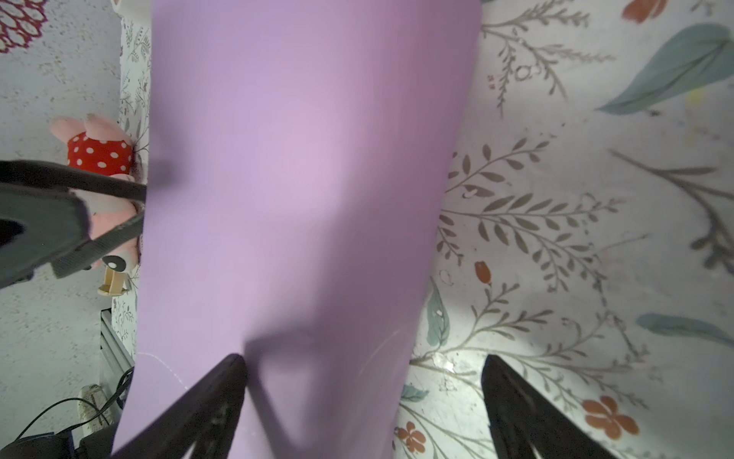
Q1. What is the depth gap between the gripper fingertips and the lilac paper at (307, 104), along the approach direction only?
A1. 14 millimeters

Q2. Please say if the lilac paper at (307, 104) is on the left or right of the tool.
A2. Left

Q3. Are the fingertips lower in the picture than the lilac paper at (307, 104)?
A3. Yes

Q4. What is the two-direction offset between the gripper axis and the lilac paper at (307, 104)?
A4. 16 millimeters left, 84 millimeters up

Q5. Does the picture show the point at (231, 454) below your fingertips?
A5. Yes

